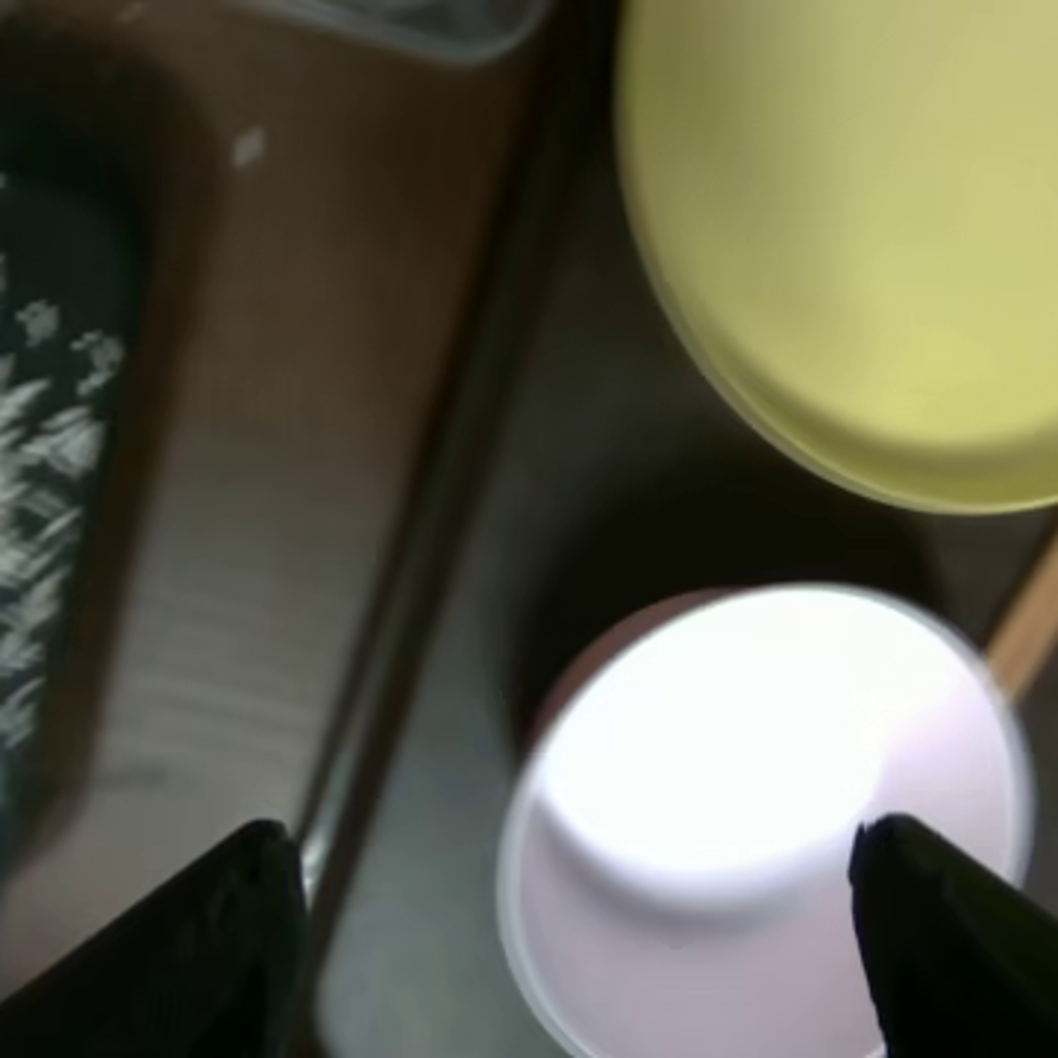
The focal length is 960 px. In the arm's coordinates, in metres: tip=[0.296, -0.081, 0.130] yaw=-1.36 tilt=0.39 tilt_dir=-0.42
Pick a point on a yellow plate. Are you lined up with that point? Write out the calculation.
Yellow plate: pixel (985, 201)
Where the gripper would land: (433, 590)
Offset right in the image ~ 0.137 m
Offset up in the image ~ 0.095 m
Image right, in the arm's axes = (cos(yaw), sin(yaw)) = (cos(-1.36), sin(-1.36)) = (0.209, -0.978)
Image up, in the arm's axes = (-sin(yaw), cos(yaw)) = (0.978, 0.209)
Move = offset right * image right + offset up * image up = 0.137 * (0.209, -0.978) + 0.095 * (0.978, 0.209) = (0.122, -0.114) m
New position = tip + move = (0.296, -0.081) + (0.122, -0.114) = (0.418, -0.195) m
Distance to move = sqrt(0.122**2 + (-0.114)**2) = 0.167 m
Lined up (within 0.02 m)? 0.167 >= 0.02, so no
